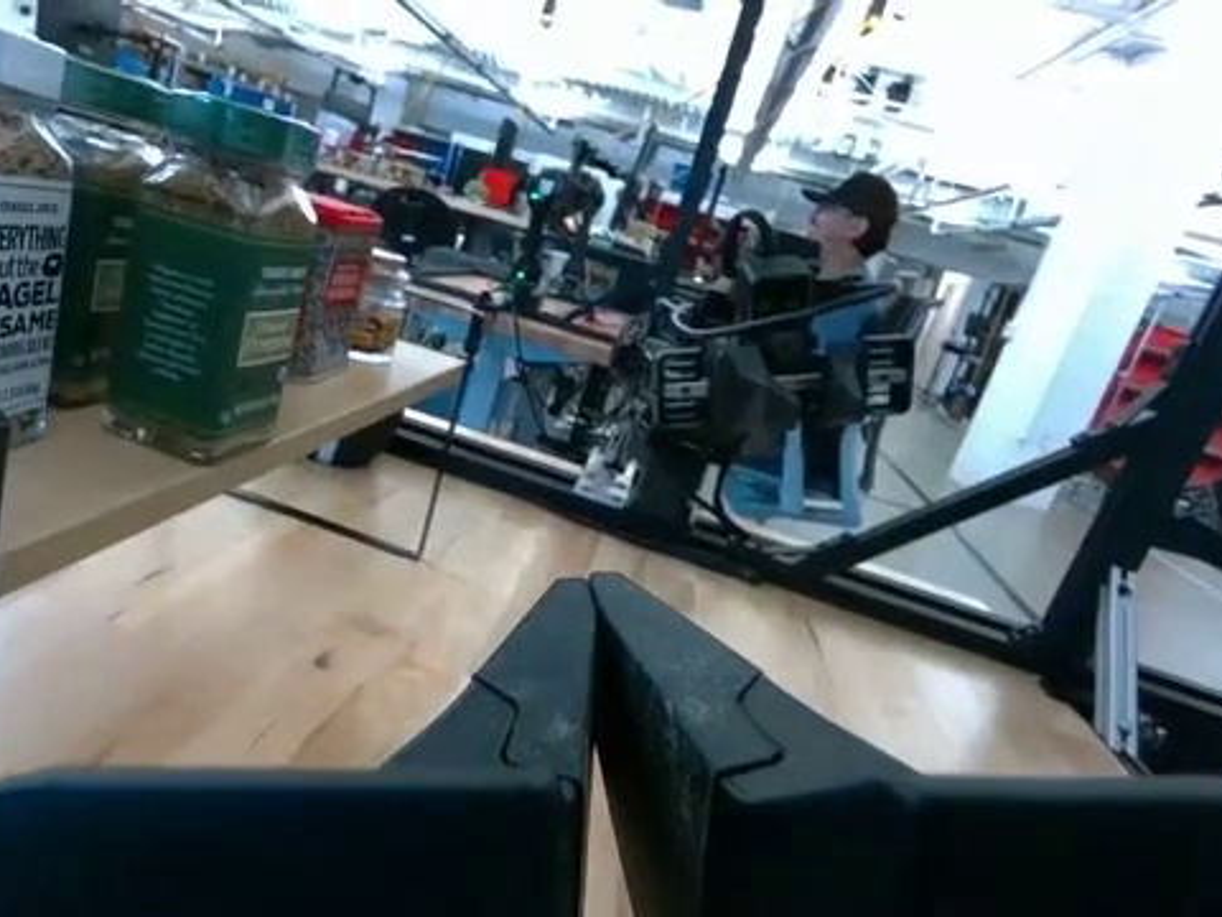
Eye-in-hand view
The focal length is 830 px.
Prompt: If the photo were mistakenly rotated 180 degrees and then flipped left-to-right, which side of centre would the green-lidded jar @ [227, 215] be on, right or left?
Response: left

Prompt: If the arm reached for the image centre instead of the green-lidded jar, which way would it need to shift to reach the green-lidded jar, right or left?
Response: left

